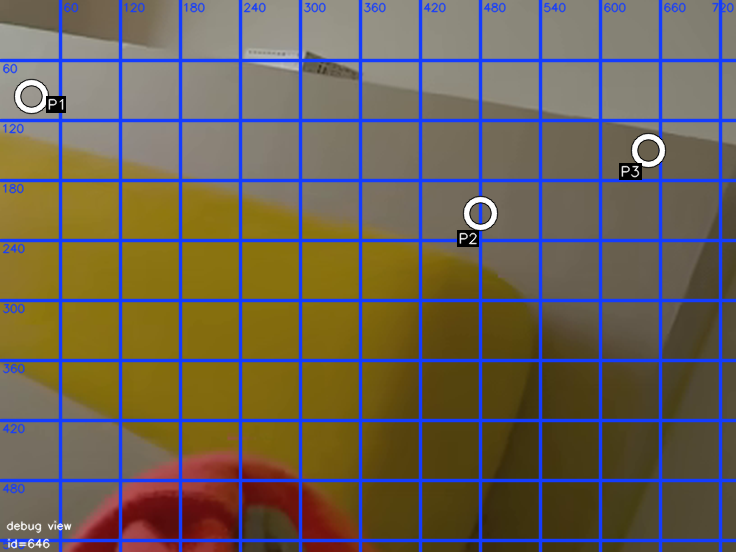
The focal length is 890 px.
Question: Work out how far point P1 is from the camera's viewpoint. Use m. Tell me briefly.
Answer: 1.65m.

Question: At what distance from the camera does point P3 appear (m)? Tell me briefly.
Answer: Roughly 1.12m.

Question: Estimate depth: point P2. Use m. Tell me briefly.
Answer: Close to 1.21m.

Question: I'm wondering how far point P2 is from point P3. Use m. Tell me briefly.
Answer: roughly 0.21m

